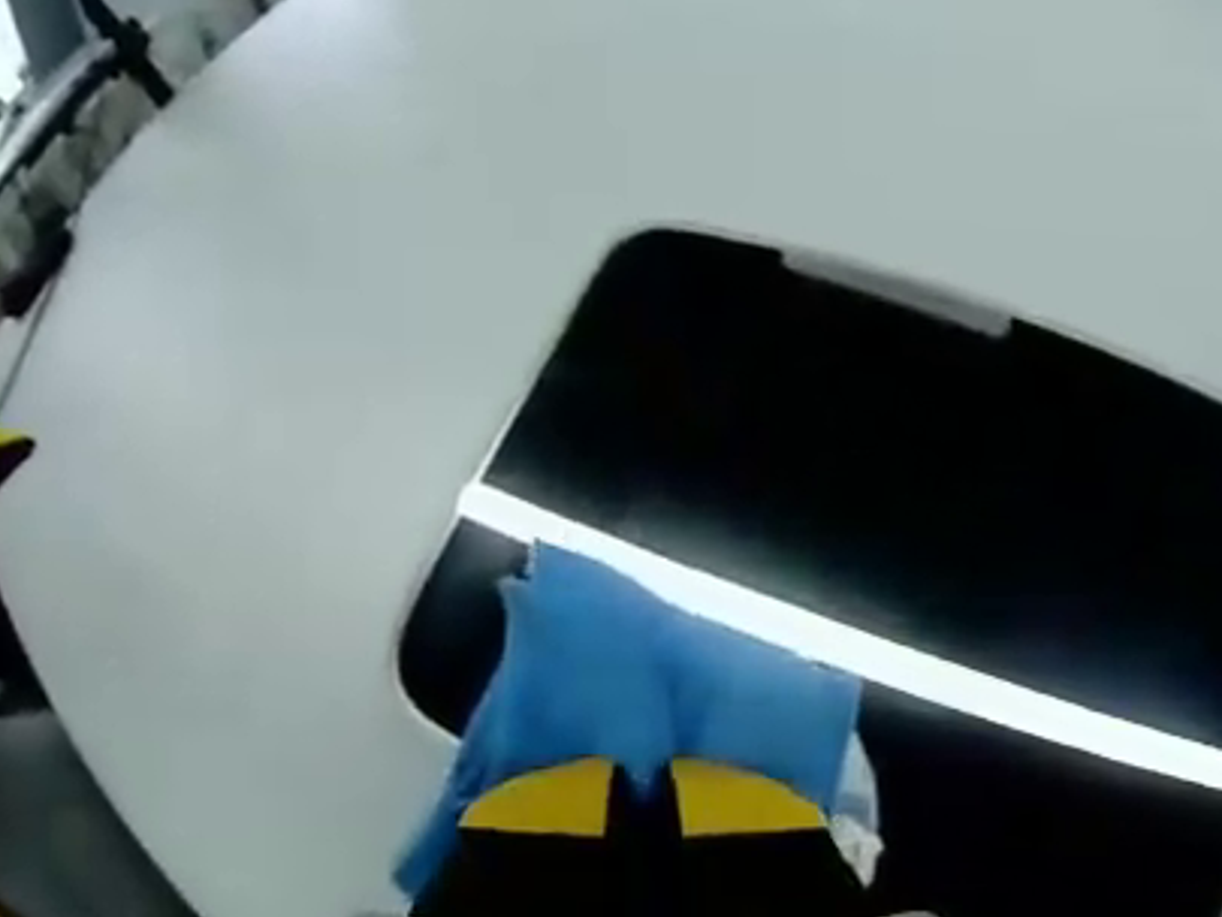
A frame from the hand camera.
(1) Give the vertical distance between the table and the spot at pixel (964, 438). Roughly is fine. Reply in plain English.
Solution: Measured up from the table, the spot at pixel (964, 438) is at 0 cm.
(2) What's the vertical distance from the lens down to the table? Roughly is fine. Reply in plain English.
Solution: The lens's height over the table is 14 cm.
